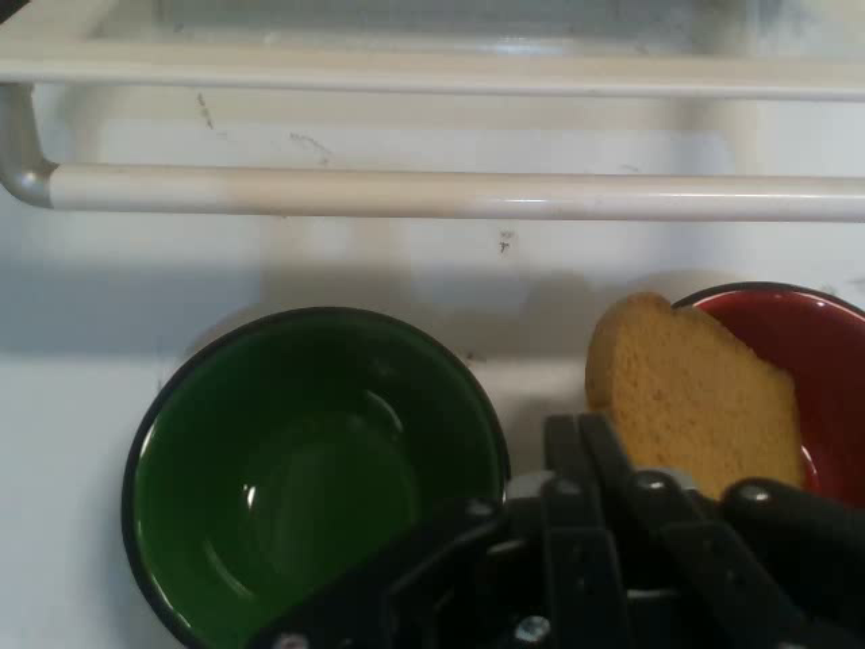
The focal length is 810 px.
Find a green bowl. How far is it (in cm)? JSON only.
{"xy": [312, 472], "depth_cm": 38.7}
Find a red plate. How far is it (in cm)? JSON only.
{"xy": [798, 338], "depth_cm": 38.7}
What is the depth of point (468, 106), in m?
0.49
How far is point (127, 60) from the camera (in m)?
0.30
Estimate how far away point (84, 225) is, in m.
0.45
